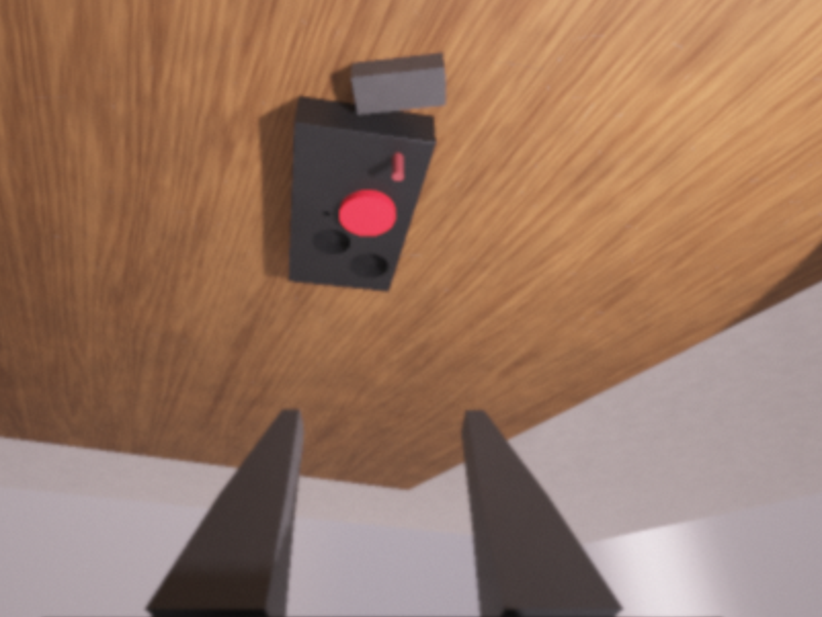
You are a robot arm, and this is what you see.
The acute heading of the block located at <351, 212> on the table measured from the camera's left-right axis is 78°.
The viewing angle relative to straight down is 57°.
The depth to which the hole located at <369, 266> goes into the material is 1.4 cm.
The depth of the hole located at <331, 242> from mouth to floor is 1.3 cm.
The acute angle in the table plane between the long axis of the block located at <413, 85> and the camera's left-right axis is 4°.
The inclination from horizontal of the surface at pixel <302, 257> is 0°.
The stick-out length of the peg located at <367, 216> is 0.7 cm.
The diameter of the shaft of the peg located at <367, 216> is 4.2 cm.
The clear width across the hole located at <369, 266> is 3.5 cm.
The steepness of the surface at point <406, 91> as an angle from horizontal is 0°.
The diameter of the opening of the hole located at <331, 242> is 3.3 cm.
